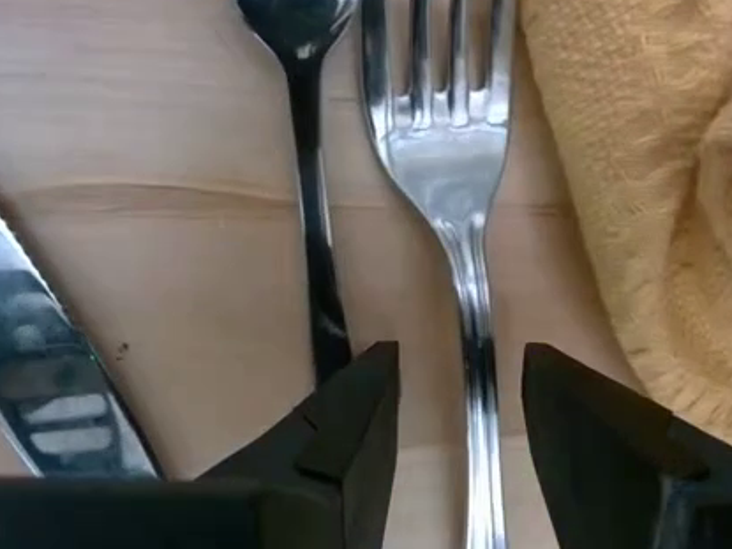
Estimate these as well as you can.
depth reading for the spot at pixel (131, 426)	10.2 cm
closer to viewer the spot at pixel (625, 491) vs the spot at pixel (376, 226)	the spot at pixel (625, 491)
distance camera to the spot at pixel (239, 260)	10.1 cm
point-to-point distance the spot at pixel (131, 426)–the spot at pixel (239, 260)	3.5 cm
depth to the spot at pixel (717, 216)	9.7 cm
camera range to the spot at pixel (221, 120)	9.7 cm
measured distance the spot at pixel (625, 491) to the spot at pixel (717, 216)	5.8 cm
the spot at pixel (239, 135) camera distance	9.8 cm
